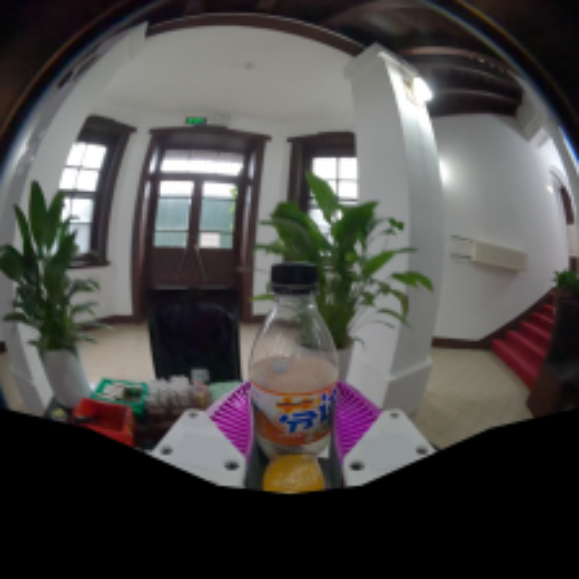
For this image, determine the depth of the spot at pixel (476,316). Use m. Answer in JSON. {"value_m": 2.39}
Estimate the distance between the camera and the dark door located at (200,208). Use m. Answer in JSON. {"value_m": 3.17}
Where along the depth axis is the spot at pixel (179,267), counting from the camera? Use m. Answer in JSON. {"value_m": 3.21}
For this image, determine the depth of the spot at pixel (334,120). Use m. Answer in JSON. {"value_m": 2.72}
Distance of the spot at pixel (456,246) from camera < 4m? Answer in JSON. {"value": true}
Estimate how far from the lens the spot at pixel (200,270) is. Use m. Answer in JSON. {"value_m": 3.32}
